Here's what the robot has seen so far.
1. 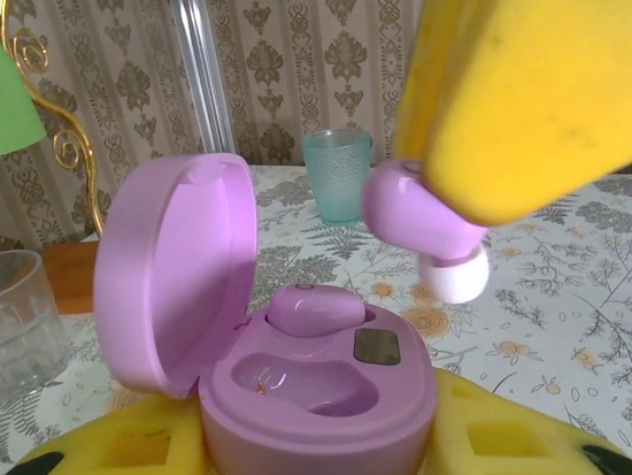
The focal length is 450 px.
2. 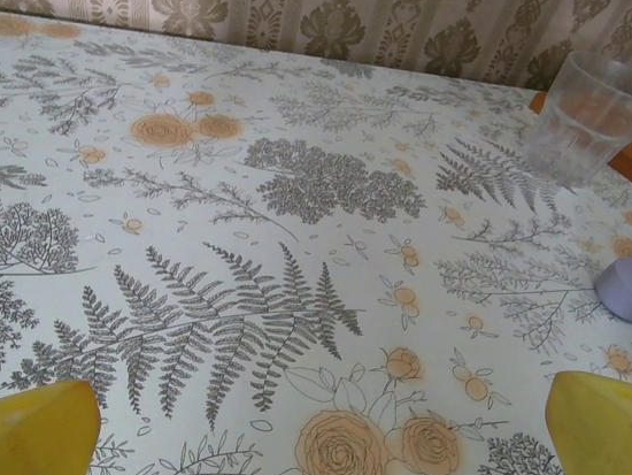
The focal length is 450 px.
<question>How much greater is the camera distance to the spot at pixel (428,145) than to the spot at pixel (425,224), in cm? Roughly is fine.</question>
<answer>Roughly 8cm</answer>
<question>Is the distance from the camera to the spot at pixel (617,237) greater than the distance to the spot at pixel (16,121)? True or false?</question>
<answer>True</answer>
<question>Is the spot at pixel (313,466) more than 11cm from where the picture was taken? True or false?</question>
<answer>True</answer>
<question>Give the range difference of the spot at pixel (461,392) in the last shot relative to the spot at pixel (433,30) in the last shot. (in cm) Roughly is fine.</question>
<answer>Roughly -26cm</answer>
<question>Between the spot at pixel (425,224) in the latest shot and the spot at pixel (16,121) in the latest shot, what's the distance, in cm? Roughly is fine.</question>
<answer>Roughly 28cm</answer>
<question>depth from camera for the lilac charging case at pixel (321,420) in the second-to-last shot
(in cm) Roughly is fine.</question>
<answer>Roughly 6cm</answer>
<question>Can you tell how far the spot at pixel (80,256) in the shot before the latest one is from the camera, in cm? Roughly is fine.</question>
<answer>Roughly 49cm</answer>
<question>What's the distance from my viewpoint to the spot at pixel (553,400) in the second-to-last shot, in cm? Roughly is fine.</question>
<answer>Roughly 28cm</answer>
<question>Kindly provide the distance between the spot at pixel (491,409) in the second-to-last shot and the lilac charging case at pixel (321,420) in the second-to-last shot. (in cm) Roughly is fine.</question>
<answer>Roughly 3cm</answer>
